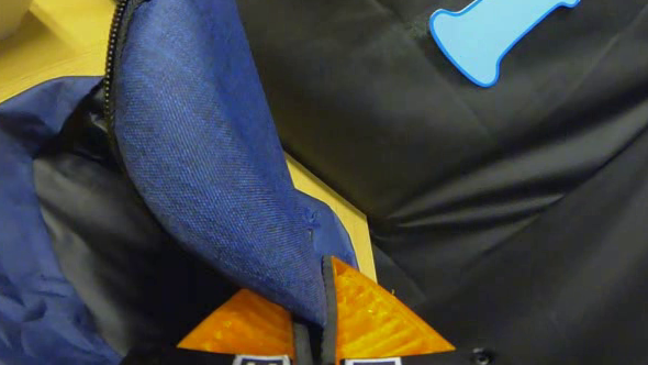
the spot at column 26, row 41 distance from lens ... 27.3 centimeters.
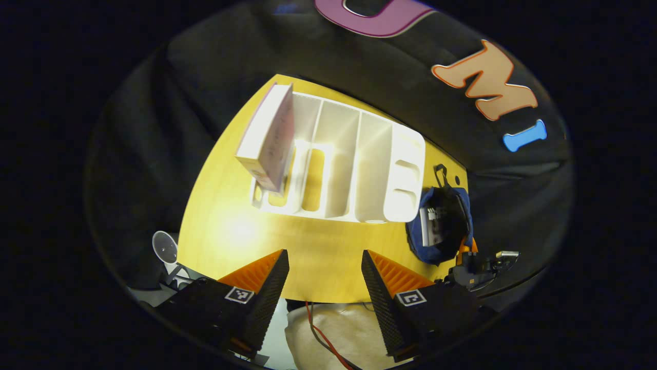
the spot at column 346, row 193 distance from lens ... 32.6 centimeters.
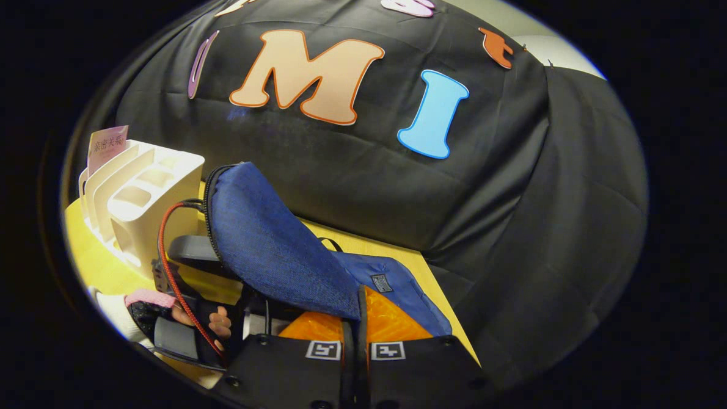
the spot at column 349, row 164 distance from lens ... 52.7 centimeters.
